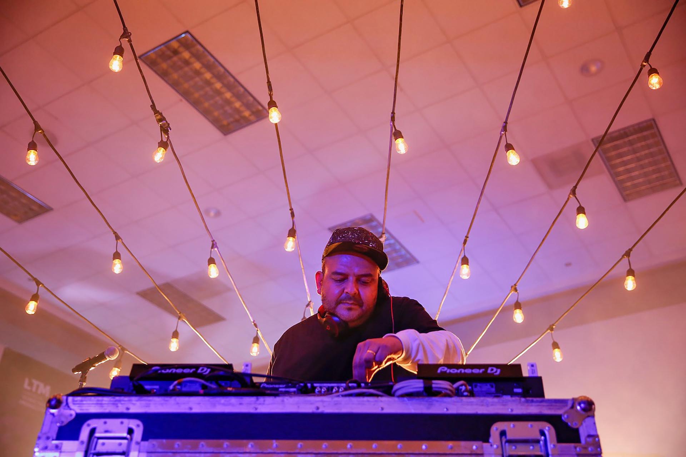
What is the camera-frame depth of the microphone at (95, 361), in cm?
284.4
